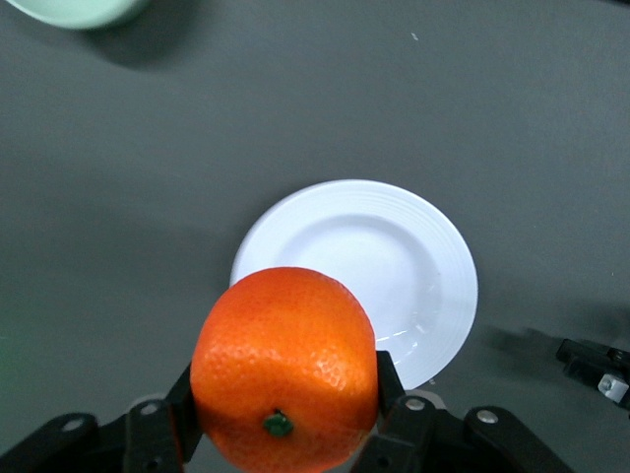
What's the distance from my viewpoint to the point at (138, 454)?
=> Estimated at 89 millimetres.
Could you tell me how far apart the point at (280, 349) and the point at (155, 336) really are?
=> Around 338 millimetres, point to point.
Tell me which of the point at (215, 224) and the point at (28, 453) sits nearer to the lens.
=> Pretty sure it's the point at (28, 453).
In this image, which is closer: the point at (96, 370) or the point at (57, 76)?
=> The point at (57, 76) is closest.
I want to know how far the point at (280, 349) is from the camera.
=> The camera is 116 millimetres from the point at (280, 349).
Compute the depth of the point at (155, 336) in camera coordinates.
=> It's 405 millimetres away.
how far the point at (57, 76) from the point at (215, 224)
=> approx 187 millimetres
